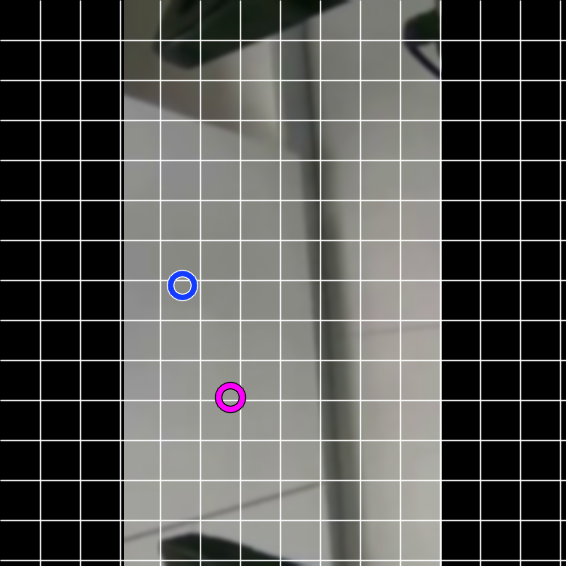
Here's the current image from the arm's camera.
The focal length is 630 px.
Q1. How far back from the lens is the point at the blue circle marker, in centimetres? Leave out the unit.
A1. 58.1

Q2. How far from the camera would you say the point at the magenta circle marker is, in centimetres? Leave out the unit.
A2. 60.1

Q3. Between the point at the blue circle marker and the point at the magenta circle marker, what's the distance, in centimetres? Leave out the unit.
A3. 11.8

